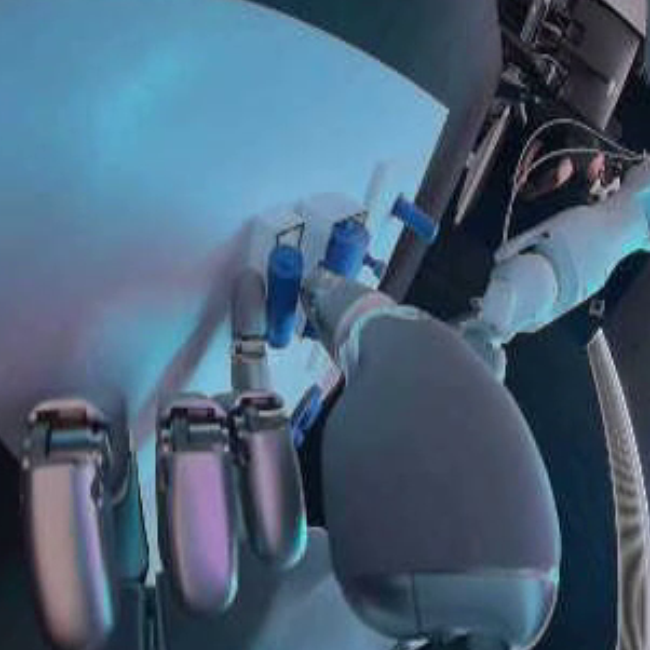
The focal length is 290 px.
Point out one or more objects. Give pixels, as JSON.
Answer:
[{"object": "peg", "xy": [288, 290]}]

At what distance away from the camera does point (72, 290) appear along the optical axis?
2.47 inches

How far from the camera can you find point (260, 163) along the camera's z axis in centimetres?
10.7

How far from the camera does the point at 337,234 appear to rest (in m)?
0.144

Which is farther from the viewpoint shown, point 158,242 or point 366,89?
point 366,89

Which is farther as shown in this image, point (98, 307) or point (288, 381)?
point (288, 381)

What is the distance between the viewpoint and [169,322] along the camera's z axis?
0.104 meters

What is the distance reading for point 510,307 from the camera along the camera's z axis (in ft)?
1.220

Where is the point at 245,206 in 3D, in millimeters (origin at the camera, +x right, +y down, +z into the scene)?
(-32, -39, 111)

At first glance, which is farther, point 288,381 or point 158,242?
point 288,381

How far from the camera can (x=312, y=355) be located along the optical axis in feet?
0.937

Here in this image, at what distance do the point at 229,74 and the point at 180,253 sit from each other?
51 millimetres

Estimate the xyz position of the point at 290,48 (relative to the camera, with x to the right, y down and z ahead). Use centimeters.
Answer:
(-1.1, -8.1, 8.9)

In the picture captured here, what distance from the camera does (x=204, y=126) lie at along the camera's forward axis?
0.258ft

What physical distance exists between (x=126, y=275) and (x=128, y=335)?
2.0cm

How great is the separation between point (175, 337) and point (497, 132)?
1808mm

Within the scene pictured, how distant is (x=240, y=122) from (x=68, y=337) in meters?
0.079

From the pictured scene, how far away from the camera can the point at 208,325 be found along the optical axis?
0.125 meters
